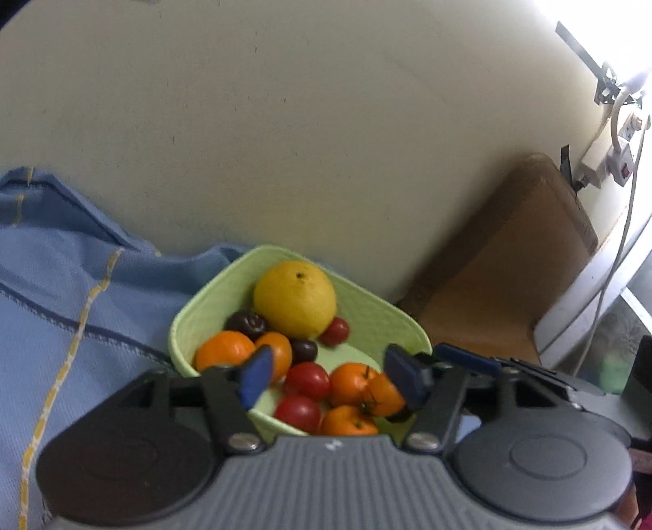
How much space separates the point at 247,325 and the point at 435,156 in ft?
0.68

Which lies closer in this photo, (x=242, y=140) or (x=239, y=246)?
(x=242, y=140)

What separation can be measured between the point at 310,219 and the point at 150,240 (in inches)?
5.46

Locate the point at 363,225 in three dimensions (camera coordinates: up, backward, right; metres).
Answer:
(0.049, -0.270, 0.028)

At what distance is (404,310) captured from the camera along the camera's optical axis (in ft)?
1.11

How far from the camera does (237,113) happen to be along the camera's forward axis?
17.9 cm

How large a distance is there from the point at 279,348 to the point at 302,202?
0.389ft

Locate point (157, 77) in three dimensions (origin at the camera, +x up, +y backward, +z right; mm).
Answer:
(135, -144, -117)

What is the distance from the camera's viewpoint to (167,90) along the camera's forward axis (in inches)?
5.99

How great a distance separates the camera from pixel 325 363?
241 mm

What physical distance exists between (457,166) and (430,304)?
16.1cm

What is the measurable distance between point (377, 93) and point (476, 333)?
1.075 ft

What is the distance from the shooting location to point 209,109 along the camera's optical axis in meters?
0.17

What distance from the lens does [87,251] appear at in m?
0.17

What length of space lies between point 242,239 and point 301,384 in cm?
13.3

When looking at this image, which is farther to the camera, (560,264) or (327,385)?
(560,264)

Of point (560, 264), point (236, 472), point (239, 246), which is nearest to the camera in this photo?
point (236, 472)

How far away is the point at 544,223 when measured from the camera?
290 mm

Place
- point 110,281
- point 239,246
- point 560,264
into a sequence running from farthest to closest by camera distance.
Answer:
point 560,264, point 239,246, point 110,281

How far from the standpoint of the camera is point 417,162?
0.786 feet

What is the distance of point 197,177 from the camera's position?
0.20m

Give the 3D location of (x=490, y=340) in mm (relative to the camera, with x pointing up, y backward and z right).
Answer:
(-88, -395, 230)

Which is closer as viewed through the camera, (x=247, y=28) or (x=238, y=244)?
(x=247, y=28)
